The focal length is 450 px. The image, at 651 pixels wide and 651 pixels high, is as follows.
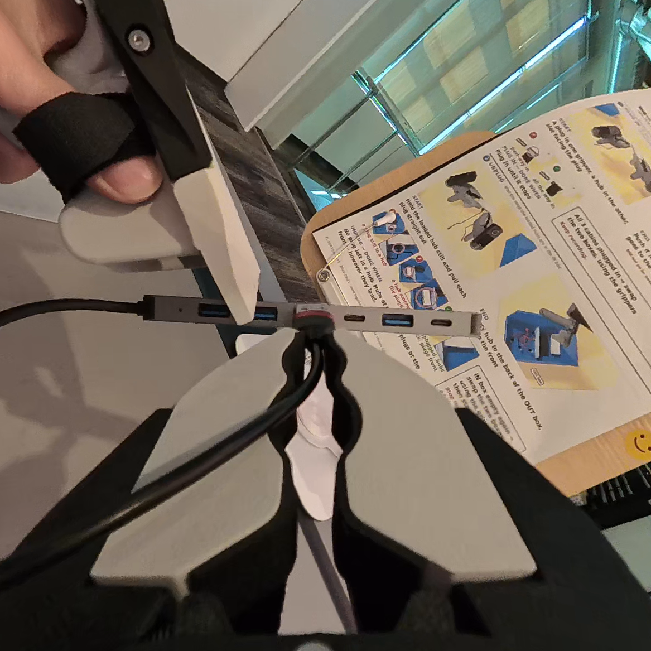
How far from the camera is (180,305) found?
0.176m

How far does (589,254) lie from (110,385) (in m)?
0.421

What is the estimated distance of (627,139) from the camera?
1.469ft

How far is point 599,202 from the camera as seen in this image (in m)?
0.421

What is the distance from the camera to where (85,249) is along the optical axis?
0.508 feet

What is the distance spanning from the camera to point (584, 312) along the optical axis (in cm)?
39.5

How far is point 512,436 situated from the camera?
1.254 feet

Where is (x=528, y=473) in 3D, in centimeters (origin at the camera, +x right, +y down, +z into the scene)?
(3.6, 2.7, 7.9)

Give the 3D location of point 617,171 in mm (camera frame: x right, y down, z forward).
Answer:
(269, -139, 432)

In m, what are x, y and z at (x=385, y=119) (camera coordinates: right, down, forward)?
(0.569, -1.963, 4.536)

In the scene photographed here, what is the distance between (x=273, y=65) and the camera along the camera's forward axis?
325.6cm

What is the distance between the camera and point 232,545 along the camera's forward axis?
0.213 ft

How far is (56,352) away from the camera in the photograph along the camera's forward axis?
32.4 centimetres
